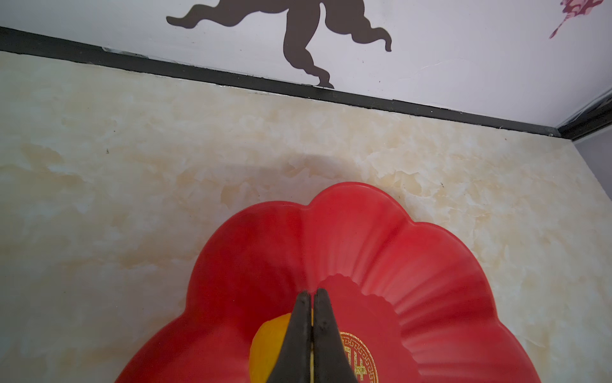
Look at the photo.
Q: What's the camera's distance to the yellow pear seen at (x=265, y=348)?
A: 4.3 inches
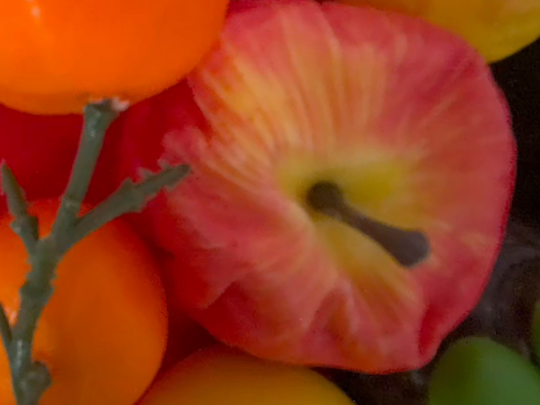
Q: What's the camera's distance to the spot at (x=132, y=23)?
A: 2.5 inches
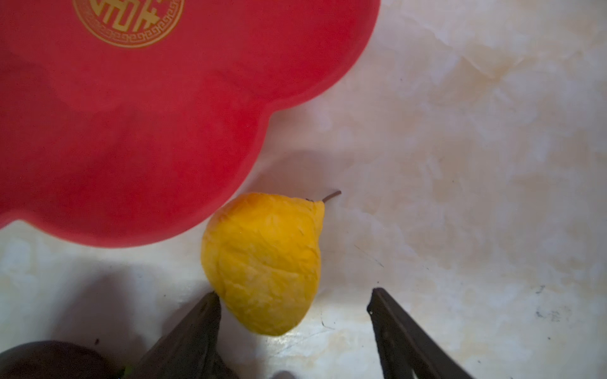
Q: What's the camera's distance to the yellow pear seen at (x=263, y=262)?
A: 3.0 inches
